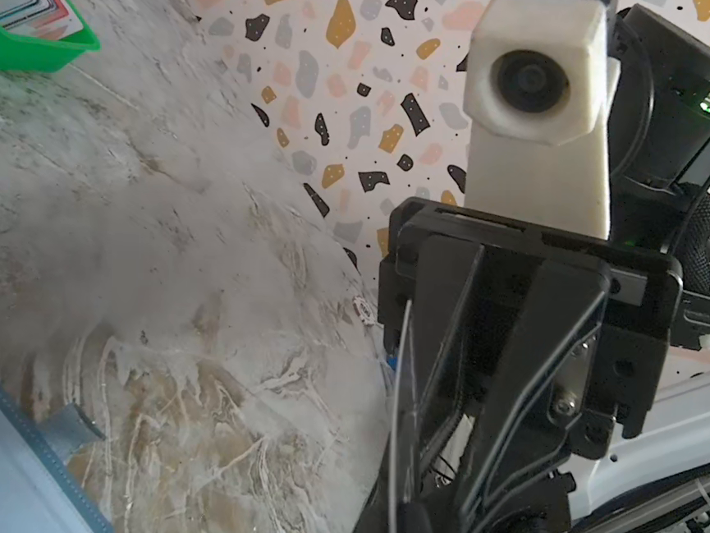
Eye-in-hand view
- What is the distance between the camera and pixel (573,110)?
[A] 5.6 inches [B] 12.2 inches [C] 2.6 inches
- [A] 5.6 inches
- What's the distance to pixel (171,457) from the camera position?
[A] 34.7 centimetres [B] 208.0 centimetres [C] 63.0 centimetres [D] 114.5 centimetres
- [A] 34.7 centimetres
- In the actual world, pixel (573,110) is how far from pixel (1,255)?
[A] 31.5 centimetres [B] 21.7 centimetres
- [A] 31.5 centimetres
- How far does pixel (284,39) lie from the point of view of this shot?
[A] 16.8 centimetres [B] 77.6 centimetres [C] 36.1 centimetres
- [B] 77.6 centimetres
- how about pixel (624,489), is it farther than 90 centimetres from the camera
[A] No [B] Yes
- [A] No
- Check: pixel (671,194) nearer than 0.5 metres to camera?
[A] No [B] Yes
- [B] Yes
